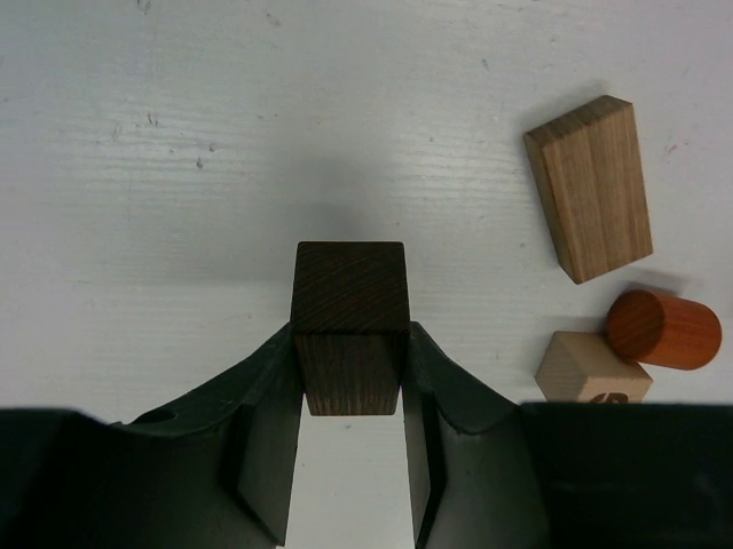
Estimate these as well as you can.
[INFO] the spot at pixel <54, 264> distance from lens: 16 centimeters
[INFO] nearer of the tan wooden bar @ <590, 189> and the small dark brown wooden cube @ <349, 303>: The small dark brown wooden cube
[INFO] the short reddish-brown wooden cylinder @ <664, 331> z distance from camera: 17 centimeters
[INFO] z offset the spot at pixel <505, 375> from the spot at pixel <9, 175>: 7 centimeters
[INFO] extra depth of the spot at pixel <376, 231> over the spot at pixel <251, 447>: 9 centimeters
